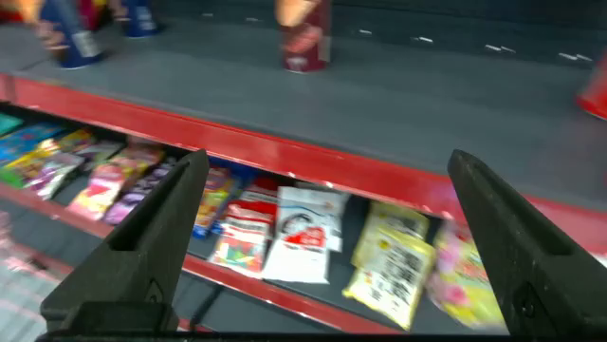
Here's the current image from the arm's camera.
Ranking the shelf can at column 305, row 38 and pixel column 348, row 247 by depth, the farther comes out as pixel column 348, row 247.
